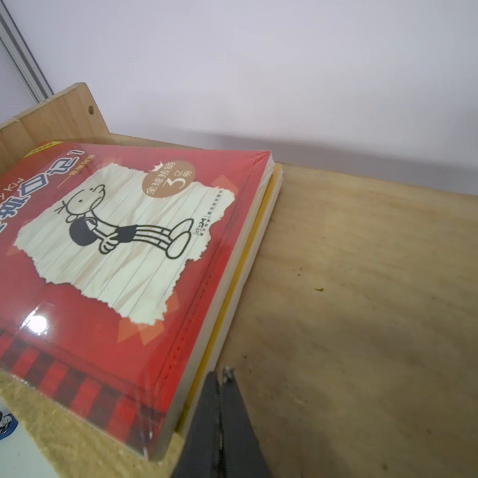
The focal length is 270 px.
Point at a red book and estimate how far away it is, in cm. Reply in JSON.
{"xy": [74, 277], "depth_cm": 12.7}
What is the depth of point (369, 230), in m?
0.146
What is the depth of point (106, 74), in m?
0.486
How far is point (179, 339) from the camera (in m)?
0.097
